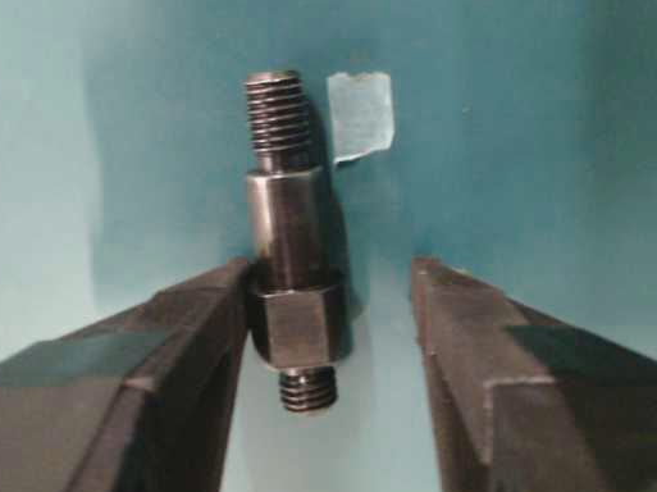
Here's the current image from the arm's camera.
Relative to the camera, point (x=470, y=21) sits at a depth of 13 cm.
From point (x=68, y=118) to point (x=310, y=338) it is 6 cm.
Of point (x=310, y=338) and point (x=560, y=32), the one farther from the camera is point (x=310, y=338).
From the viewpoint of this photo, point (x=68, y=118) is 13 cm away.
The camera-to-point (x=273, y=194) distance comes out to 12 cm.
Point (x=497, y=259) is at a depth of 14 cm.
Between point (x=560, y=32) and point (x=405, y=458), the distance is 8 cm.
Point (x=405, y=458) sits 16 cm from the camera.
